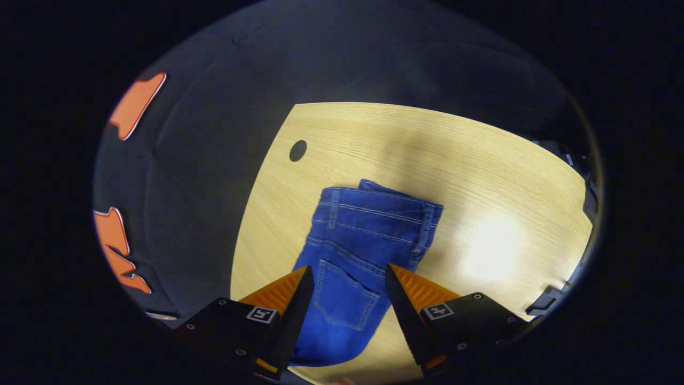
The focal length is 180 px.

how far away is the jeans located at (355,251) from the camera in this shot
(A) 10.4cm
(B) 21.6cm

(B)

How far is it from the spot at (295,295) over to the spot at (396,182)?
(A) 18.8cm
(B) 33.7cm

(A)

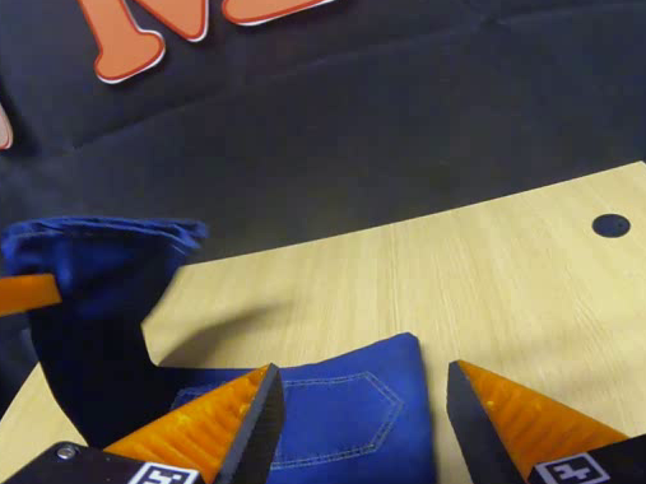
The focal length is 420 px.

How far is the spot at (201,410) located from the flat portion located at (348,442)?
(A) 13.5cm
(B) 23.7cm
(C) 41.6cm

(B)

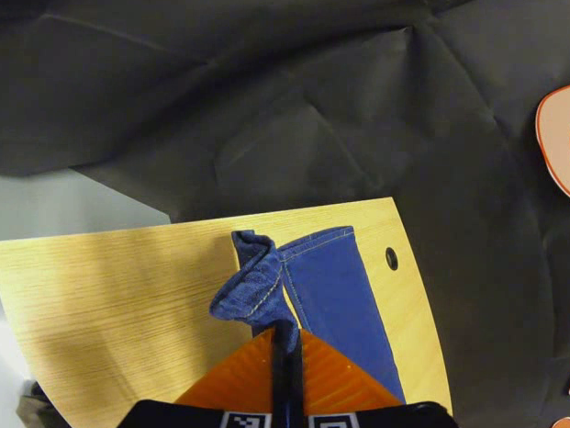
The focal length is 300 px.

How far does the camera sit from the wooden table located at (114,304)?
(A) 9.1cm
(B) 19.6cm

(B)

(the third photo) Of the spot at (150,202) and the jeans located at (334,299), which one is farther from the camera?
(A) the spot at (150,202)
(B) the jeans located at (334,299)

(A)

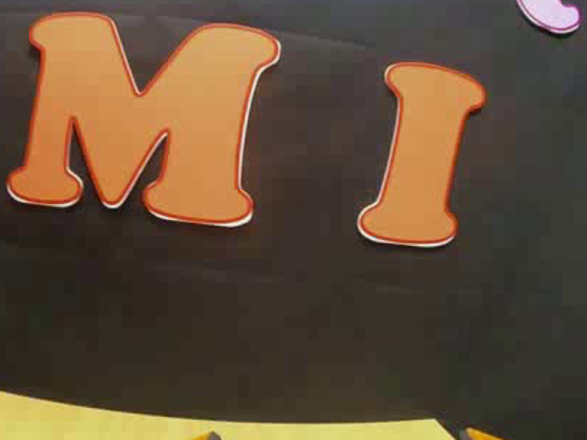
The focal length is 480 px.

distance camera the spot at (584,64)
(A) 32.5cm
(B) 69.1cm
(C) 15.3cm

(B)

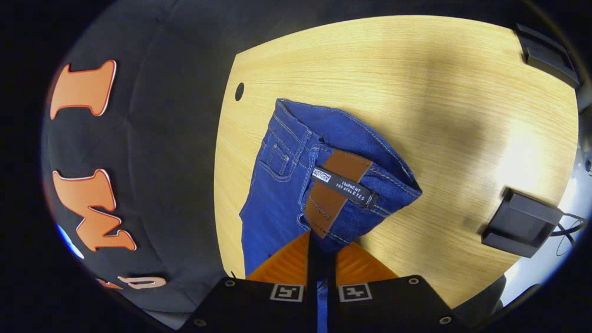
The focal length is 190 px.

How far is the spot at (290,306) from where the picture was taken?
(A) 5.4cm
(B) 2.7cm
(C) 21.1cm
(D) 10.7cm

(A)

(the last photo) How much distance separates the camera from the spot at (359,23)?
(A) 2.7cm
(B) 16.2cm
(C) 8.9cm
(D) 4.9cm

(B)

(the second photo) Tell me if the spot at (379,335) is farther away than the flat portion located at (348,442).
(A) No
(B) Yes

(B)

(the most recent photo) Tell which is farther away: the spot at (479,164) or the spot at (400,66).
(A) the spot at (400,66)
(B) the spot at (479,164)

(A)

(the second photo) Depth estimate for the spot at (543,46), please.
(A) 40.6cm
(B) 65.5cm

(A)

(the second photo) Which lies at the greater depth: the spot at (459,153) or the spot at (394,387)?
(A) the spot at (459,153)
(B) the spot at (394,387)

(A)

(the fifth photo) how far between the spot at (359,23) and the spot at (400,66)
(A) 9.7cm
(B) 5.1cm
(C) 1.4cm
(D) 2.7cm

(A)

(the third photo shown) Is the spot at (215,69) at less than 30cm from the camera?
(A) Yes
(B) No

(B)

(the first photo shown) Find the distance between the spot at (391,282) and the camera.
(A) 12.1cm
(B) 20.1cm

(A)

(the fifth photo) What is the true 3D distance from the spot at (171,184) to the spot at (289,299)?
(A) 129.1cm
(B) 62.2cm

(B)

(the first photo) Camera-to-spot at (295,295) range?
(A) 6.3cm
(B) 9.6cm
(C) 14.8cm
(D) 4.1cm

(B)

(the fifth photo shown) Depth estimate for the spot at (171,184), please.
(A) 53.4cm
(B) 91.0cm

(A)

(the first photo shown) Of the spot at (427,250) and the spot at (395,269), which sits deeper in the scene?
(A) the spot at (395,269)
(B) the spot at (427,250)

(B)

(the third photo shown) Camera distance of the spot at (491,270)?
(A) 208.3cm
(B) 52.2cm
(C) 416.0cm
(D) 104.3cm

(B)

